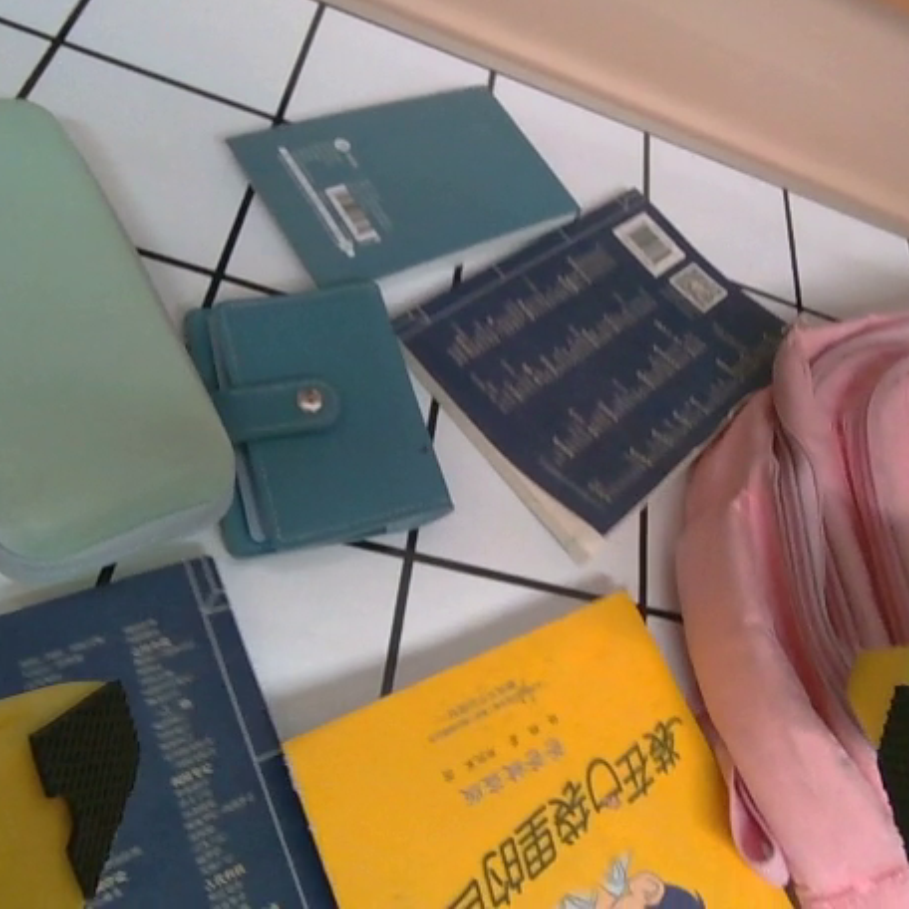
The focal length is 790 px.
Suppose the navy book at (x=610, y=361) is pushed on its left side, camera view. Does it slide toward the teal notebook?
Answer: No
If you subtract the horizontal image position of the yellow book at (x=521, y=790) from that of the teal wallet, measured from the left edge, is the result positive?
Answer: No
For a person standing where the camera is and facing the same way, which hand, right or left, is nearer to the mint pencil case at (x=22, y=331)?
Answer: Left
For which would a laser rangefinder at the camera measure a shorter light flight time: the yellow book at (x=521, y=790) or the teal notebook?
Answer: The yellow book
If the image were mistakenly rotated a full 360 degrees, which side of centre would the mint pencil case at (x=22, y=331) land on, left or right?
Answer: Left
To separate the teal wallet from the yellow book at (x=521, y=790) by inserting the gripper between them, on which side of the teal wallet does it enter in the image, right or left?
Answer: Right
